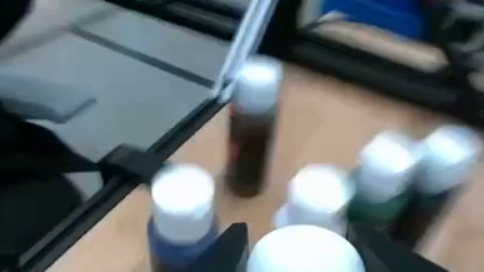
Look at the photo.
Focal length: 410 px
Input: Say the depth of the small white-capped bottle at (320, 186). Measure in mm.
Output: Approximately 180 millimeters.
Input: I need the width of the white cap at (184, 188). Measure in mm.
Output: Roughly 24 millimeters.
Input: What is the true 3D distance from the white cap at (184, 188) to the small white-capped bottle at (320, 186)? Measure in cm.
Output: Straight line: 5.9 centimeters.
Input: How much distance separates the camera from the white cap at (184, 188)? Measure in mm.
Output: The white cap at (184, 188) sits about 171 millimeters away.
